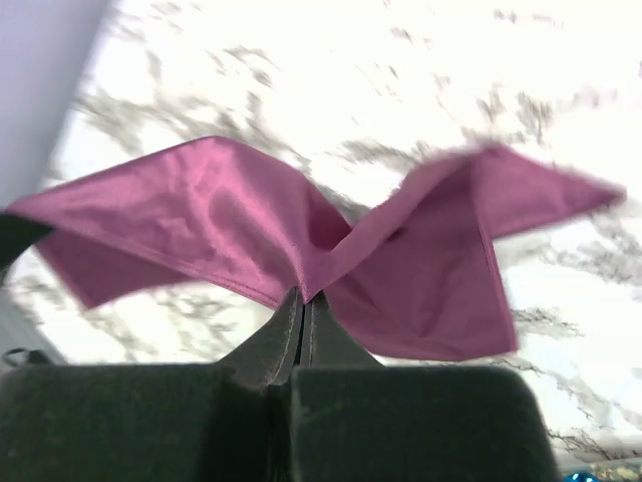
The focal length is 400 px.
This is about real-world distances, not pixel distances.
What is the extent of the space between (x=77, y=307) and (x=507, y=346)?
0.57 meters

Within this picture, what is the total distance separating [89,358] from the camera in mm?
560

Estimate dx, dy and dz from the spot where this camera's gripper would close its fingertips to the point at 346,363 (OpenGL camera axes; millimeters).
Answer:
(11, -4, 71)

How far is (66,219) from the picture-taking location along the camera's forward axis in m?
0.29

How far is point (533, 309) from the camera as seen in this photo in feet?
1.13

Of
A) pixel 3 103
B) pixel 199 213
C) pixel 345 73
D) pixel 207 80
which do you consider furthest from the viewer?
pixel 3 103

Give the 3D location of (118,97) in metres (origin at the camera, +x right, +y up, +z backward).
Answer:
(-0.297, 0.210, -0.565)

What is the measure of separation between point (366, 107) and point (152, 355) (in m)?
0.41

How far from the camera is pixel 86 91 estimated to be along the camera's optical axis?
0.59 metres

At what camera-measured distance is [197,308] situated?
488mm

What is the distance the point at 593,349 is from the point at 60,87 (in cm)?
76.8

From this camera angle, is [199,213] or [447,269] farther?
[447,269]

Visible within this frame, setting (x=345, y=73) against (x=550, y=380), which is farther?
(x=345, y=73)

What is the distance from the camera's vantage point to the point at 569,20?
13.57 inches

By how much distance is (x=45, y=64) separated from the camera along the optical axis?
576 mm

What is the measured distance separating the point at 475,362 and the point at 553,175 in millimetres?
179

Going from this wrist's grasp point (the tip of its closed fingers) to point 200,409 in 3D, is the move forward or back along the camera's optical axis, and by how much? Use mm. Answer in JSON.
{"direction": "back", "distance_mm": 116}

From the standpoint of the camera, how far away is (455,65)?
38.1 cm

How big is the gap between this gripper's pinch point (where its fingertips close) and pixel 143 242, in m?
0.19

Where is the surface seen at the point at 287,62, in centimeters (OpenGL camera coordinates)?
(-4.2, 20.9, -45.6)

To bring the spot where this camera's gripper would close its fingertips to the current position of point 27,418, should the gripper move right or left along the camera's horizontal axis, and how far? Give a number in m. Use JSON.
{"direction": "left", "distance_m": 0.018}

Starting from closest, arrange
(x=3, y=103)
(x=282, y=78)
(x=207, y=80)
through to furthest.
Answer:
1. (x=282, y=78)
2. (x=207, y=80)
3. (x=3, y=103)

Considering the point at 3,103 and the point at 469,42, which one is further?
the point at 3,103

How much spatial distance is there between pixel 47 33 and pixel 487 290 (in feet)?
2.21

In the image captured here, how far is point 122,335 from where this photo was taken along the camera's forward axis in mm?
537

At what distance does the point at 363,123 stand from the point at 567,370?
0.30 meters

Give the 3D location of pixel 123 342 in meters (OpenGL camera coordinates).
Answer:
(-0.274, -0.136, -0.535)
